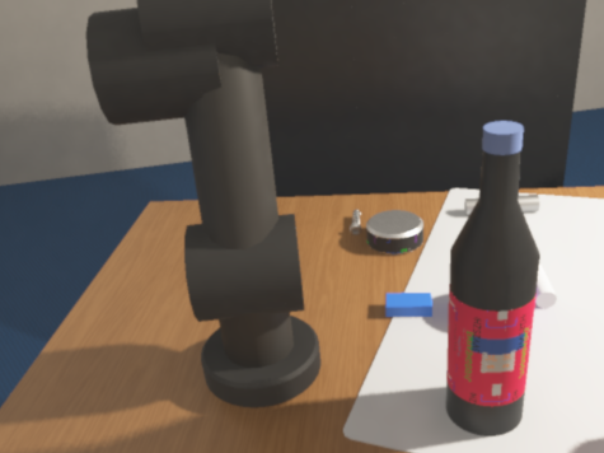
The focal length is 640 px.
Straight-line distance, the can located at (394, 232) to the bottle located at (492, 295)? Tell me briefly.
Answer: Around 15.4 inches, point to point.
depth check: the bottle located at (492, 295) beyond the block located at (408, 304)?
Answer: No.
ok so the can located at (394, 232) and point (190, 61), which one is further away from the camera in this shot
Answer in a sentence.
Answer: I think the can located at (394, 232).
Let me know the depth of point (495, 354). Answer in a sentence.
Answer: I'd estimate 22.5 inches.
